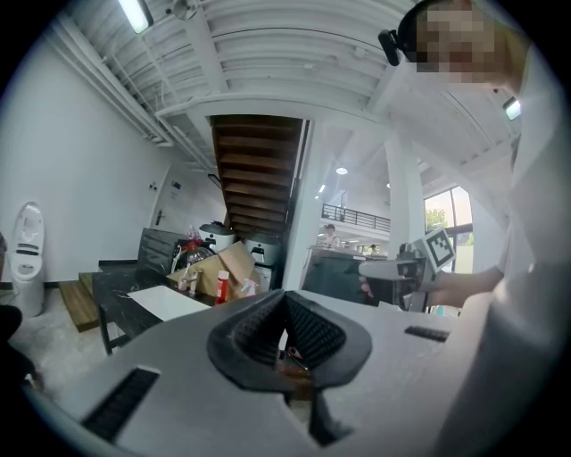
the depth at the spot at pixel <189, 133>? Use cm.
180.2cm

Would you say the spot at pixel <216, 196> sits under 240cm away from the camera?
No

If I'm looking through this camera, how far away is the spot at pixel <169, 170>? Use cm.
231.5cm

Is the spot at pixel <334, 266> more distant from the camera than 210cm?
No

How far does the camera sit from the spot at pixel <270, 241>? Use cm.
194.3cm

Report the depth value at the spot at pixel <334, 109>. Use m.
1.084m

